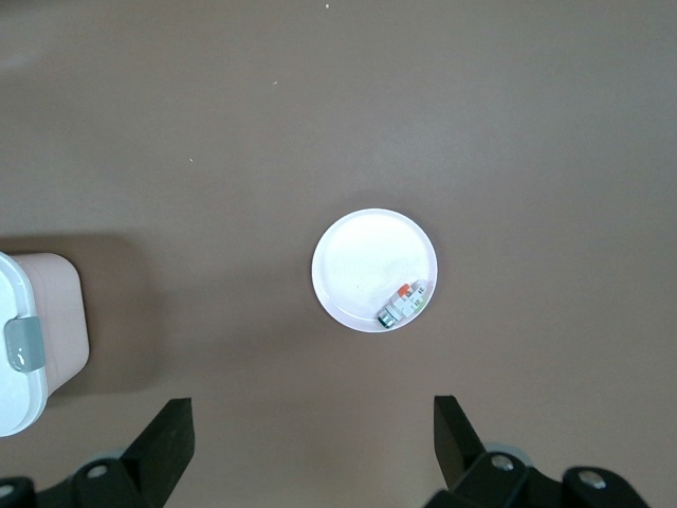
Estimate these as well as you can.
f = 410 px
[request] In this picture, how far from the camera is the point at <571, 214>?
[reply] about 0.60 m
[request] distance the point at <359, 365> and the point at <290, 82>
[reply] about 0.44 m
[request] In three-dimensional space, how far apart are the point at <4, 313> and the point at <417, 131>?
[reply] about 0.58 m
[request] Please estimate how far the point at <334, 325> lies from the point at <571, 214>.
[reply] about 0.39 m
[request] How do the point at <359, 365> and the point at <4, 313> compare, which is closer to the camera?
[reply] the point at <4, 313>
[request] Estimate the distance between the camera and the point at <290, 82>.
[reply] about 0.59 m
[request] What's the distance to the point at <334, 325> from the camera position?
[reply] about 0.63 m
